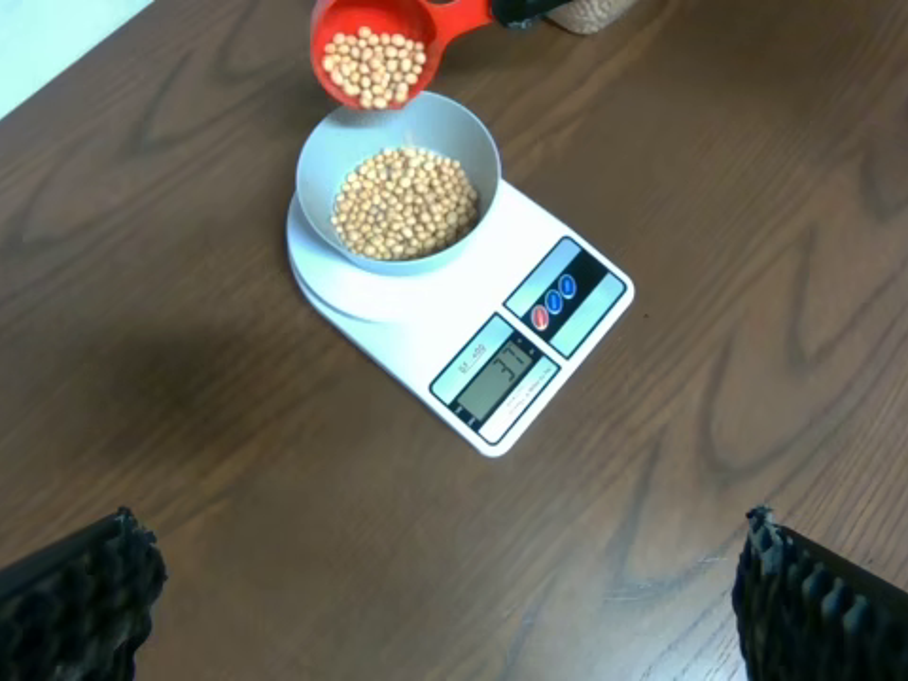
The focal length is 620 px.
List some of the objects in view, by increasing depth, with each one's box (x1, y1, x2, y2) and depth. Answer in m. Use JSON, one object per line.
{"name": "white bowl", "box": [297, 93, 501, 276], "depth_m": 0.390}
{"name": "white digital kitchen scale", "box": [288, 180, 634, 458], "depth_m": 0.396}

